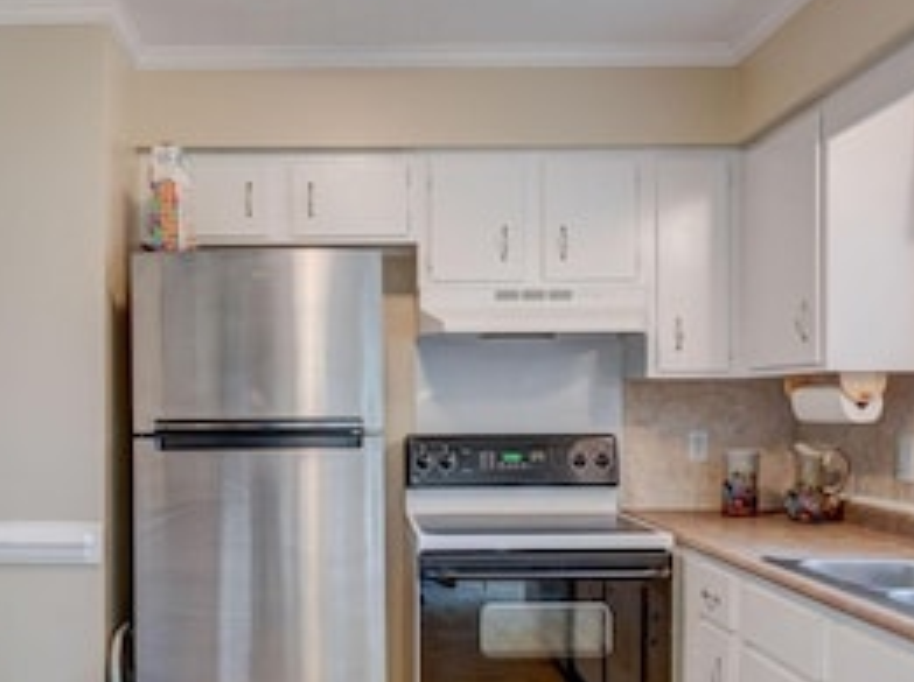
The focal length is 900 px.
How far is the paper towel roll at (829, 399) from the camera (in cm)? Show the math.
Endpoints: (784, 391), (886, 391)
Actual size ≈ 30.1 cm
Apparent size = 886 − 784 = 102 px
Depth = focal length × actual size / apparent size = 900 × 30.1 / 102 = 265.6 cm
